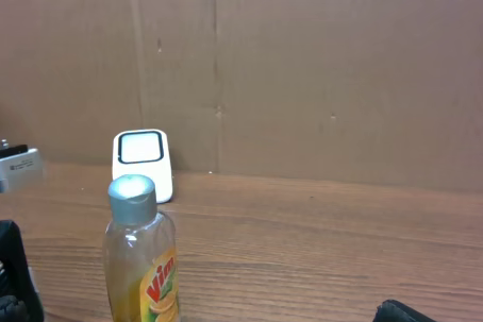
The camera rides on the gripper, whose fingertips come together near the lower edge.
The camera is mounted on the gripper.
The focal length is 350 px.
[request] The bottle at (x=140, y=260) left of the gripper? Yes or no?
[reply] yes
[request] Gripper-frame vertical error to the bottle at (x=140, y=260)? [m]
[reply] 0.070 meters down
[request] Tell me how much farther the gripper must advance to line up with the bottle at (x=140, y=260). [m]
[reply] 0.121 meters
